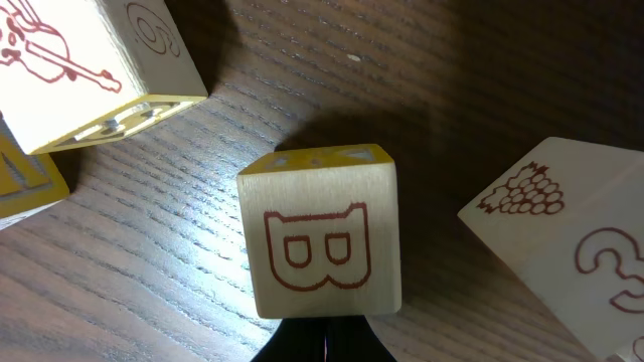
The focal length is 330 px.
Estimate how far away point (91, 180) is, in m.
0.096
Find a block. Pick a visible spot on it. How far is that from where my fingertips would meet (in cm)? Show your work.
Where the fingertips would meet: at (318, 299), depth ≈ 9.5 cm
Block: at (318, 196), depth ≈ 6.0 cm
Forward = object depth - fingertip depth = 6.0 - 9.5 = -3.5 cm
Right of the fingertips ≈ 0.0 cm
Down from the fingertips ≈ -3.2 cm
Total distance = √(forward² + right² + down²) = √((-3.5)² + 0.0² + (-3.2)²) = 4.7 cm
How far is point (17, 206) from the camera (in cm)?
8.1
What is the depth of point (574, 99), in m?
0.081
